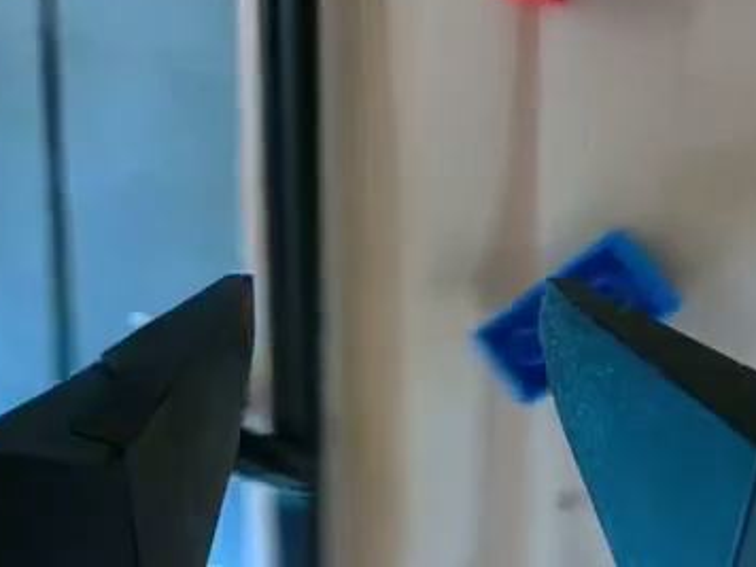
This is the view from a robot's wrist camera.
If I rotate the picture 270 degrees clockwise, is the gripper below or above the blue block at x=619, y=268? below
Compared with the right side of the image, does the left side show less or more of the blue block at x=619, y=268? less
